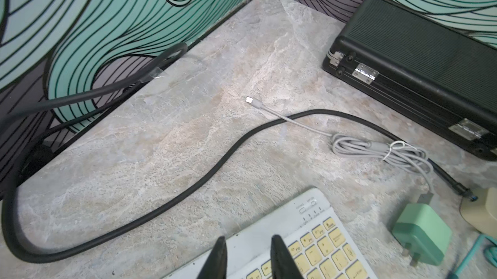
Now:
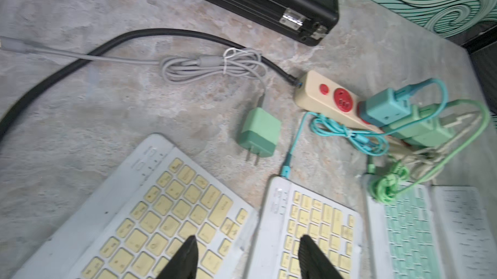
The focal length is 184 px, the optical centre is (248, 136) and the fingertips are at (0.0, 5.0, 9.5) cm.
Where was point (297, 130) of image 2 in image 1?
[467, 251]
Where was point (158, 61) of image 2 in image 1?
[330, 134]
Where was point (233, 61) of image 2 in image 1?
[397, 152]
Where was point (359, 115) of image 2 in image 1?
out of view
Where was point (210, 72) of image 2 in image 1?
[372, 154]
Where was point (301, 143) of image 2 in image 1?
[471, 270]
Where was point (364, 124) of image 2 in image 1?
out of view
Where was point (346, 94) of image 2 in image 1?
out of view
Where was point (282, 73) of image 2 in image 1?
[447, 178]
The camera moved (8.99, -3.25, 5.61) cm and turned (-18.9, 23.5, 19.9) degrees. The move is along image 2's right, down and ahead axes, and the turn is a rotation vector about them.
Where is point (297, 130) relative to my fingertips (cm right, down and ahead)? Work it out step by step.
In image 1: (467, 251)
Lens distortion: small
Without the rotation = (467, 251) rotated by (18.9, -23.5, -19.9) degrees = (340, 118)
Shift in x = 340 − 297 = 43 px
Pixels from centre = 340 − 248 = 92 px
Depth = (focal length × move right − pixels from centre × move ahead) ÷ shift = (184 × 8.99 − 92 × 5.61) ÷ 43 = (1654.16 − 516.12) ÷ 43 = 1138.04 ÷ 43 = 26.5 cm
Right of the camera = (x − centre x) × depth ÷ focal length = (297 − 248) × 26.5 ÷ 184 = 7.1 cm
Down from the camera = (y − centre y) × depth ÷ focal length = (130 − 136) × 26.5 ÷ 184 = -0.9 cm
Offset = (right, down, depth) − fingertips = (7.1, -0.9, 26.5) − (0.0, 5.0, 9.5) = (7.1, -5.9, 17.0) cm
Is that point where the fingertips would close? no
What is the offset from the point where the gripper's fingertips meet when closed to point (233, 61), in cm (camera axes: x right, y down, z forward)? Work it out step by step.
In image 1: (397, 152)
Lens distortion: small
Without the rotation = (397, 152) rotated by (18.9, -23.5, -19.9) degrees = (292, 60)
Shift in x = 292 − 233 = 59 px
Pixels from centre = 292 − 248 = 44 px
Depth = (focal length × move right − pixels from centre × move ahead) ÷ shift = (184 × 8.99 − 44 × 5.61) ÷ 59 = (1654.16 − 246.84) ÷ 59 = 1407.32 ÷ 59 = 23.9 cm
Right of the camera ≈ -2.0 cm
Down from the camera ≈ -9.2 cm
Offset = (right, down, depth) − fingertips = (-2.0, -9.2, 23.9) − (0.0, 5.0, 9.5) = (-2.0, -14.2, 14.4) cm
Is that point where the fingertips would close? no
